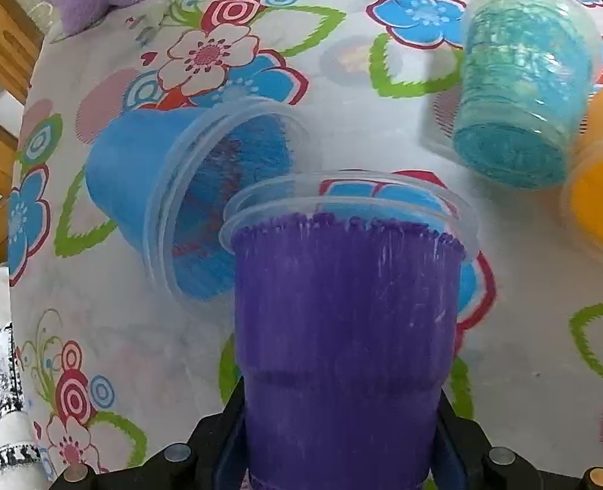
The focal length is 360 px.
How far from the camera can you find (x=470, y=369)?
4.96 inches

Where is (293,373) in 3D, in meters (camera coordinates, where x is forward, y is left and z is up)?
(0.073, 0.002, -0.027)

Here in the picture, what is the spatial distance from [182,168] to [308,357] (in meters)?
0.06

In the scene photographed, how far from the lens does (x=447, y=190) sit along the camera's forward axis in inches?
6.00

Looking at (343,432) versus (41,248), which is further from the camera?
(41,248)

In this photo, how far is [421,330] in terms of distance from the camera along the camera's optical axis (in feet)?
0.24

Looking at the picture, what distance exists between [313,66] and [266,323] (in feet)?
0.55

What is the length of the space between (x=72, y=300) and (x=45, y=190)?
8.9 cm

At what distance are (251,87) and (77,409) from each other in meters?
0.20

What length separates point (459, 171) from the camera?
15.5 cm

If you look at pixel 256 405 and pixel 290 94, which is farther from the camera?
pixel 290 94

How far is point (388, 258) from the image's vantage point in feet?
0.24

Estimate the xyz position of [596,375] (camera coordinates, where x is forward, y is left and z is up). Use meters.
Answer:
(0.113, -0.134, -0.055)

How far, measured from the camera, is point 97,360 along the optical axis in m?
0.15

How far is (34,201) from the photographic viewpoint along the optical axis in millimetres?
194

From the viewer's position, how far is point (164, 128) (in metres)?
0.10

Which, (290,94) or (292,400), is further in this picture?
(290,94)

